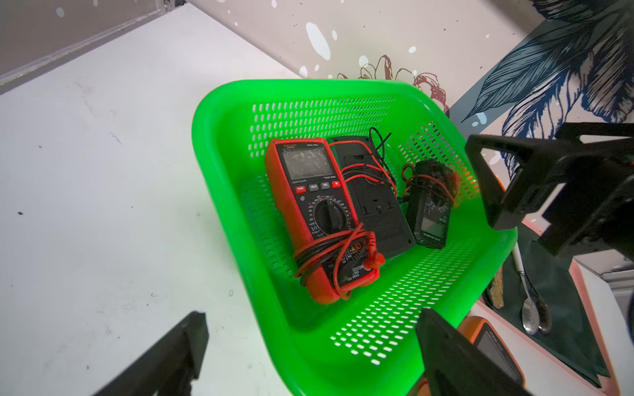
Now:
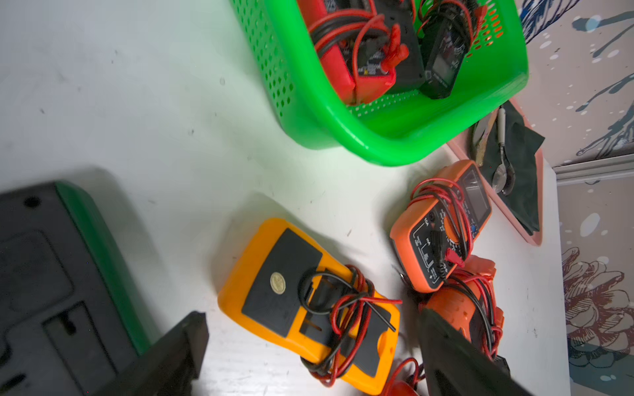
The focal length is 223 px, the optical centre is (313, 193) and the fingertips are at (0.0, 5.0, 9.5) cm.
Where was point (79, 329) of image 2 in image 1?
out of view
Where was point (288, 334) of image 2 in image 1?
out of view
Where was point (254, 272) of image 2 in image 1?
out of view
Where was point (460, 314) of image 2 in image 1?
out of view
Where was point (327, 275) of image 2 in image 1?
out of view
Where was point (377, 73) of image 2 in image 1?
[360, 273]
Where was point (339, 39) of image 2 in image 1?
[322, 261]
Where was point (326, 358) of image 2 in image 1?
out of view
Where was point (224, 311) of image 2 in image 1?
out of view
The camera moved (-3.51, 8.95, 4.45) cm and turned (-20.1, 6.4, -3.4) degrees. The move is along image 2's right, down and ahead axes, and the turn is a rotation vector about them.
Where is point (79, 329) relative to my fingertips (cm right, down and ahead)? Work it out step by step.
Same point in image 1: out of view, so can't triangulate
Depth ≈ 9.8 cm
Right of the camera ≈ -10.3 cm
Down from the camera ≈ 5.6 cm
Offset = (right, down, depth) - fingertips = (-10.3, 5.6, 9.8) - (0.0, 5.0, 9.5) = (-10.3, 0.6, 0.3) cm
Is that point where the fingertips would close? no
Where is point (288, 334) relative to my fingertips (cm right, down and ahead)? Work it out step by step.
Same point in image 1: out of view, so can't triangulate
Depth ≈ 13.8 cm
Right of the camera ≈ -1.5 cm
Down from the camera ≈ 8.2 cm
Offset = (right, down, depth) - fingertips = (-1.5, 8.2, 13.8) - (0.0, 5.0, 9.5) = (-1.5, 3.2, 4.3) cm
Is that point where the fingertips would close? no
